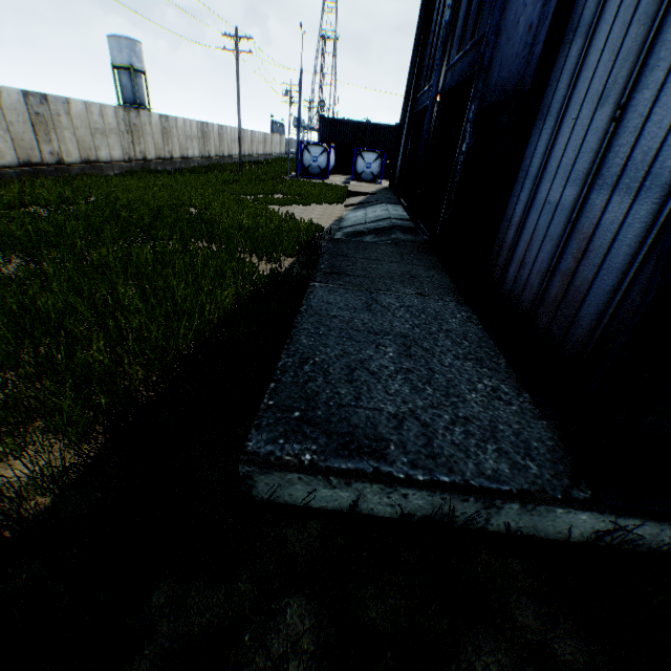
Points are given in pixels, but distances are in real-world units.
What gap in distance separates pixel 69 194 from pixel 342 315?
1386cm

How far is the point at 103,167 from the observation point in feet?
63.3

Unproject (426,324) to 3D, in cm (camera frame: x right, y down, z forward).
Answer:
(148, -18, 546)

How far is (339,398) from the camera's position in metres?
3.63

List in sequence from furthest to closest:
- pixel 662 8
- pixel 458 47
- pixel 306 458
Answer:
pixel 458 47, pixel 662 8, pixel 306 458

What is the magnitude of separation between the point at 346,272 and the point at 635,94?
495 cm

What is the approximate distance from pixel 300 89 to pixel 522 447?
3184 cm

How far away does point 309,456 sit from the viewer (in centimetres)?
292

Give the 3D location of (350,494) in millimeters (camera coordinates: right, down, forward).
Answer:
(133, 1385, 2926)

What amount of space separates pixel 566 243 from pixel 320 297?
12.1ft

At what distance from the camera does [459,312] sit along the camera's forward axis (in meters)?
6.02

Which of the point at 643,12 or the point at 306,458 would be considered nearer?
the point at 306,458

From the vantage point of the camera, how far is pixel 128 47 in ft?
147

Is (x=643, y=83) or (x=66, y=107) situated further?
(x=66, y=107)

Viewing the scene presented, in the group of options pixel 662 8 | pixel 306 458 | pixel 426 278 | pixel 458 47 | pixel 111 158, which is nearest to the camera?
pixel 306 458

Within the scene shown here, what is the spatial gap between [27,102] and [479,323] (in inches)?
816

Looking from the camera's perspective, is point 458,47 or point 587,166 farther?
point 458,47

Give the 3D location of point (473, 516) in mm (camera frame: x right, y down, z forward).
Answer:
(1212, 1590, 2949)

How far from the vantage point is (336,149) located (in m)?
37.3

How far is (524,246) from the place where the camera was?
5309mm

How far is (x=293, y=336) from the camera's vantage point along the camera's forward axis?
4.70m

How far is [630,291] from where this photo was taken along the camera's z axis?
3.23m

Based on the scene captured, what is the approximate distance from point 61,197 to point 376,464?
626 inches
